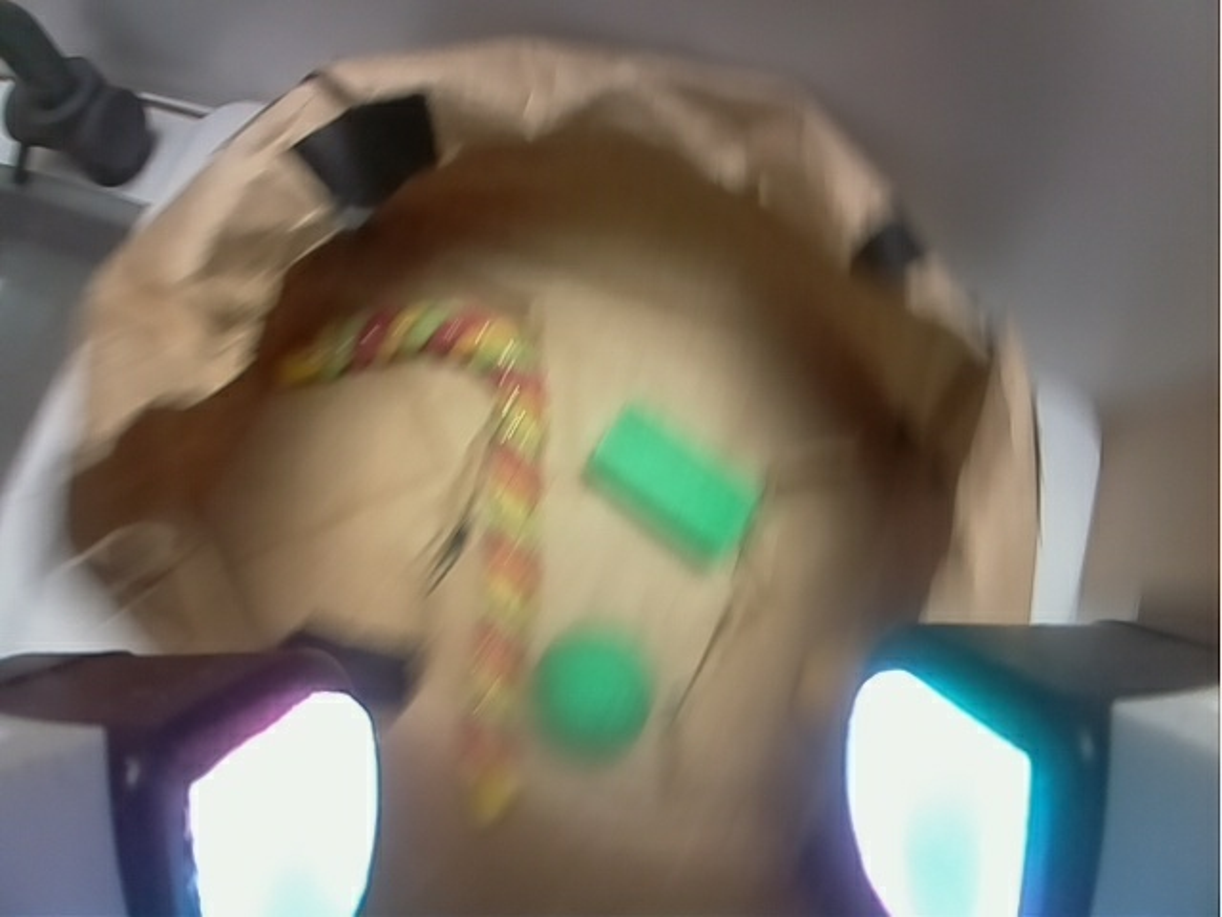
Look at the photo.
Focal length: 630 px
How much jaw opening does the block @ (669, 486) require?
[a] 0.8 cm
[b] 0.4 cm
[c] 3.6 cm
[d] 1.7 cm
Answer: c
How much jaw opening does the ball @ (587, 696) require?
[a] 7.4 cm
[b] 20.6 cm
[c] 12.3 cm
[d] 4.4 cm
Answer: d
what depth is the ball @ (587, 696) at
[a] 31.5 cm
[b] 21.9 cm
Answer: b
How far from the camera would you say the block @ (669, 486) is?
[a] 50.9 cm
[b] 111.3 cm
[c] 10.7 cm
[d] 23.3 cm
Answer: d
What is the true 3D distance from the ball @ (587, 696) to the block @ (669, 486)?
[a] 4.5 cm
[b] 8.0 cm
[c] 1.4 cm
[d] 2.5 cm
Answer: b
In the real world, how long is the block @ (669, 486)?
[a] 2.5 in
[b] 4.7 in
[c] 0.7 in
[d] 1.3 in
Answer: a
